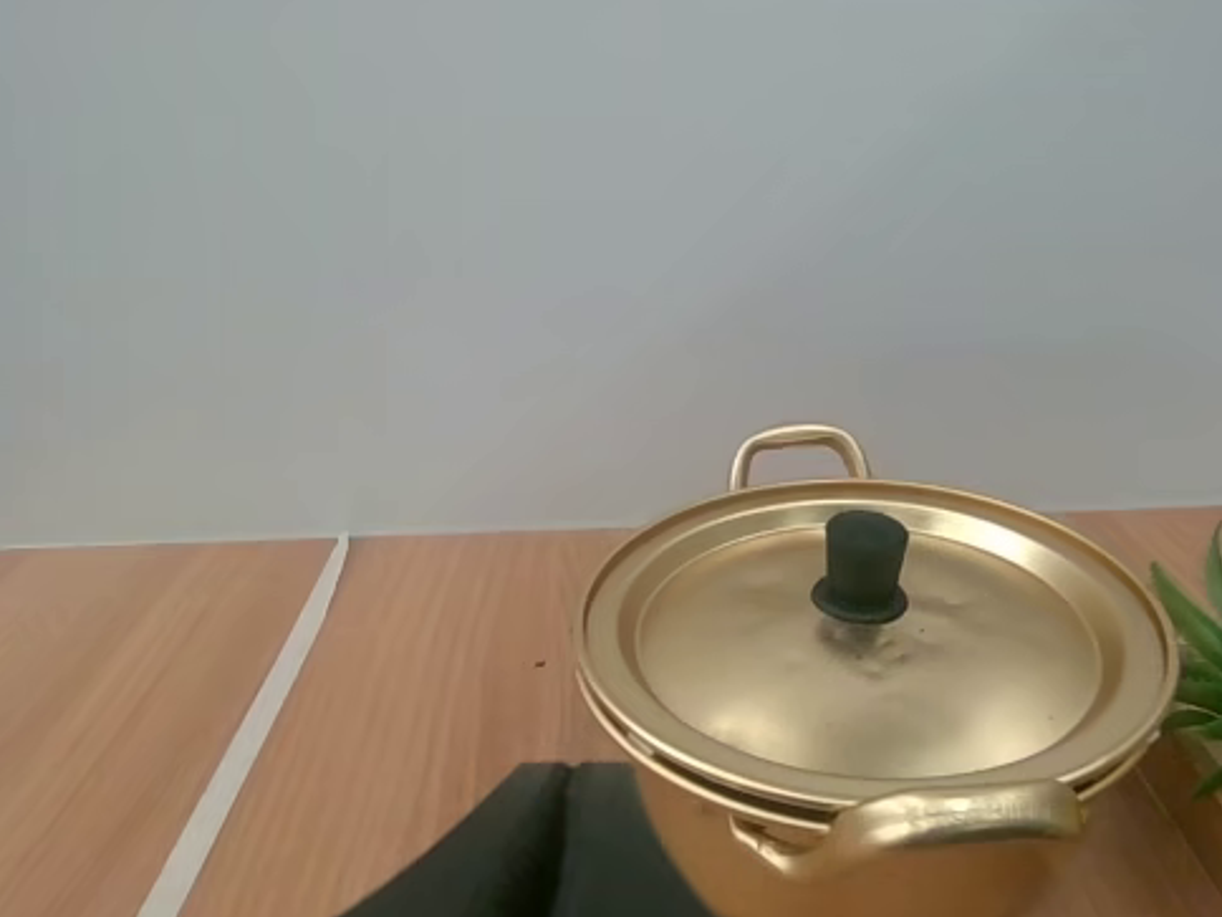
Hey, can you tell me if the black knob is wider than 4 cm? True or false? false
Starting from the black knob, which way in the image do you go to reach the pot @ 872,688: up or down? down
